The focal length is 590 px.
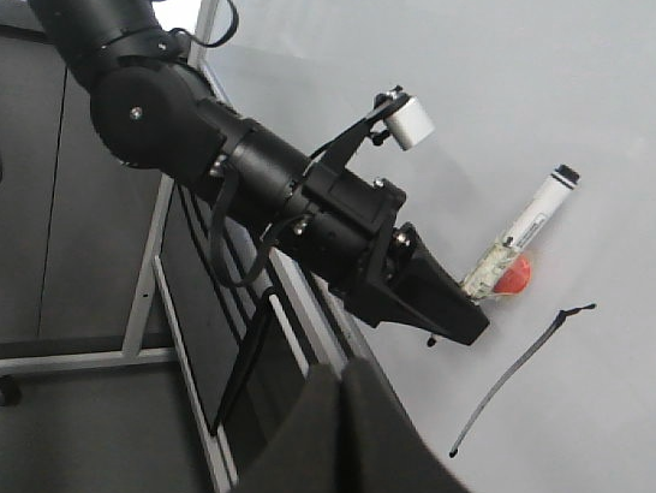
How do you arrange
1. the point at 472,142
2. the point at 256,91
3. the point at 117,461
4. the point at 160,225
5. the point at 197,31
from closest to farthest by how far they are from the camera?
1. the point at 472,142
2. the point at 256,91
3. the point at 197,31
4. the point at 160,225
5. the point at 117,461

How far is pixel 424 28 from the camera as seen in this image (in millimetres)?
450

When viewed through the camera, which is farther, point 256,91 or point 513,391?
point 256,91

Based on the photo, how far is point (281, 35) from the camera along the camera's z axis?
66.5 centimetres

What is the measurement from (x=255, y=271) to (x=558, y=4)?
24.0cm

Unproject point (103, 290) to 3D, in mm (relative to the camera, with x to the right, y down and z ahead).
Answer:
(-448, 88, 1200)

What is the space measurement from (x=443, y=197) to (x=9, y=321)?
1.04 meters

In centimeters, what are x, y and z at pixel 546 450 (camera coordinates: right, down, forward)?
(13.1, 12.2, 35.3)

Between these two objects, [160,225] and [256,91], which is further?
[160,225]

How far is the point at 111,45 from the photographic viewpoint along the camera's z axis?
30.9 centimetres

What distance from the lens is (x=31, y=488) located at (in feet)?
3.61

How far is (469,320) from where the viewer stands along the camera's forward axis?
0.36 metres

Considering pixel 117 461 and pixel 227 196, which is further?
pixel 117 461

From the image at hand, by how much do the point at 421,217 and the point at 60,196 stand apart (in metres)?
0.78

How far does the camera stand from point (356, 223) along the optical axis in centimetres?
32.5

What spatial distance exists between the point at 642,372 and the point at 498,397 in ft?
0.34

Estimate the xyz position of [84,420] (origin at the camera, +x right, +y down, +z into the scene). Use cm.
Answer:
(-50.1, 35.8, 124.0)

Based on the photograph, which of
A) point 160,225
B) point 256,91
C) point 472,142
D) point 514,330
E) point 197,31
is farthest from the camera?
point 160,225

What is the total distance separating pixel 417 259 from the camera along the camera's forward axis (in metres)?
0.33

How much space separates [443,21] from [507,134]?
0.365 ft

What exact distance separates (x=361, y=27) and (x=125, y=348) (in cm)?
100.5

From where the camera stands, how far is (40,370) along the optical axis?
4.148 ft

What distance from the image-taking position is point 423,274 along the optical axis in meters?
0.34
